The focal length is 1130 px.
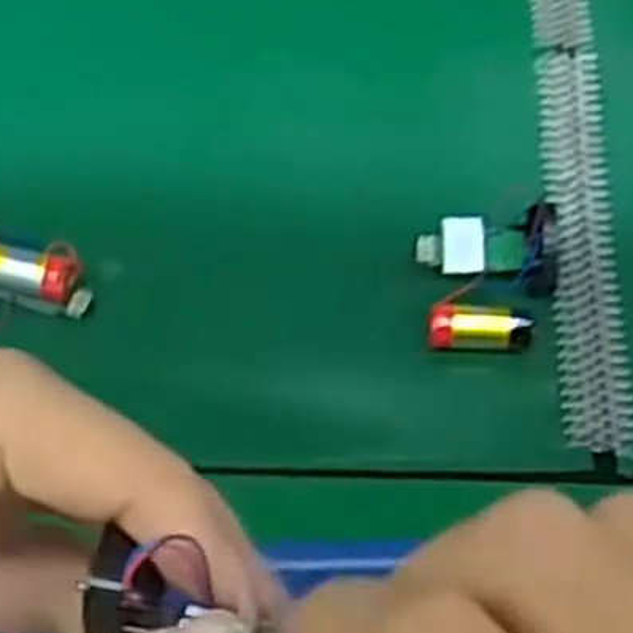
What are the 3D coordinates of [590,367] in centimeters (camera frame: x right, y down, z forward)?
(10.0, 1.9, 41.2)

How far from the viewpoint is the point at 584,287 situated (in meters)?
0.433

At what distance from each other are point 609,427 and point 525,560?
0.874ft

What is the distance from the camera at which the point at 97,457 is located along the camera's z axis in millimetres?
154

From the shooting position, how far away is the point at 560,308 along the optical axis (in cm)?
42.8

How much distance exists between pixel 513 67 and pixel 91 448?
388mm

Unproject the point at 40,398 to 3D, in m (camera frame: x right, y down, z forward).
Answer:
(-0.037, 0.011, 0.152)

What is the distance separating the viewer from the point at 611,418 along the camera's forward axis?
39.8 centimetres

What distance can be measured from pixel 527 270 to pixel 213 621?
29.1 centimetres

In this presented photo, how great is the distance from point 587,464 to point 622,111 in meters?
0.180

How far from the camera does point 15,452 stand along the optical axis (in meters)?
0.151

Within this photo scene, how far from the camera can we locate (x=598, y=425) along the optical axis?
396 millimetres

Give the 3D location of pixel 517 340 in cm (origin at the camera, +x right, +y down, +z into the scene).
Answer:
(7.3, 0.9, 41.1)

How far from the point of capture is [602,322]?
0.424 metres

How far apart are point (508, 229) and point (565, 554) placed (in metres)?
0.296

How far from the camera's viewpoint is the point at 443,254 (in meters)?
0.423

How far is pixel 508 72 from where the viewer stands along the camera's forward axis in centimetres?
50.3

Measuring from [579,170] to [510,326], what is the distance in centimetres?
8.9
